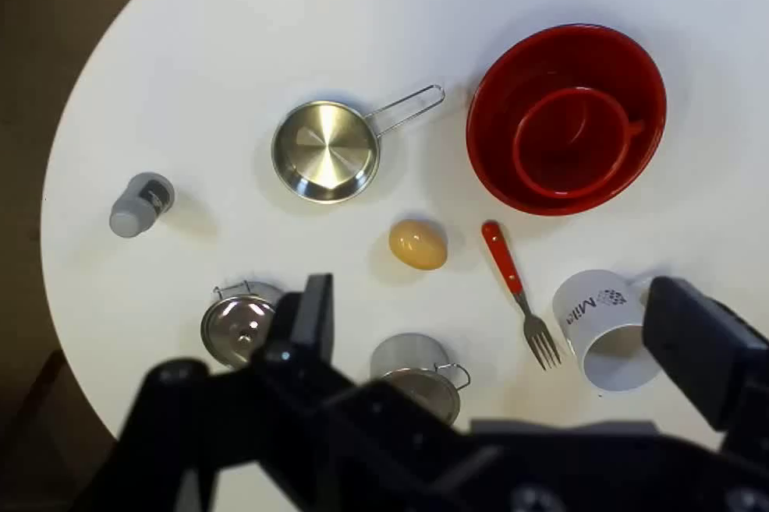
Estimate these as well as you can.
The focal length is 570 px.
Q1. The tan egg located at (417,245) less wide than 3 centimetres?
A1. no

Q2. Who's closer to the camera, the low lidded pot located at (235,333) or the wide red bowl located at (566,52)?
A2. the wide red bowl

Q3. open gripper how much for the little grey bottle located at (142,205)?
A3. 4.3 centimetres

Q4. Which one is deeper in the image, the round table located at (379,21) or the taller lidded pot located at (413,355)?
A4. the taller lidded pot

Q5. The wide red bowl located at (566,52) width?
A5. 16.4 centimetres

